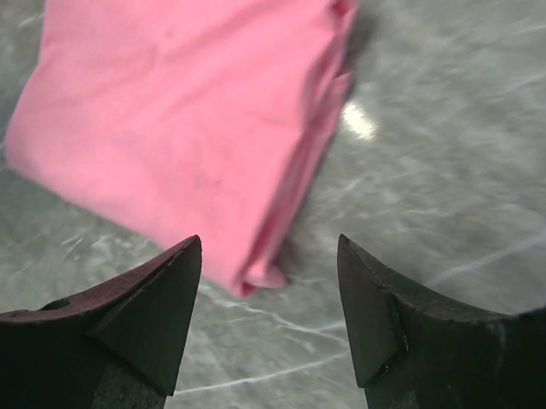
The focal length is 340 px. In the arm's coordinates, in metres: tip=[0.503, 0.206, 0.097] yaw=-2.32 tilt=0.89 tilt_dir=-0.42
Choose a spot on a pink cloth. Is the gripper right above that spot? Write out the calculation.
Pink cloth: pixel (179, 118)
Where the gripper would land: (317, 224)
Error right in the image ~ -0.094 m
Error up in the image ~ 0.072 m
Image right, in the arm's axes = (cos(yaw), sin(yaw)) = (cos(-2.32), sin(-2.32)) = (-0.681, -0.732)
Image up, in the arm's axes = (-sin(yaw), cos(yaw)) = (0.732, -0.681)
Move = error right * image right + error up * image up = -0.094 * (-0.681, -0.732) + 0.072 * (0.732, -0.681) = (0.117, 0.020) m
Target = tip + move = (0.503, 0.206) + (0.117, 0.020) = (0.620, 0.226) m
Distance to move = sqrt(0.117**2 + 0.020**2) = 0.119 m
Lined up (within 0.02 m)? 0.119 >= 0.02, so no
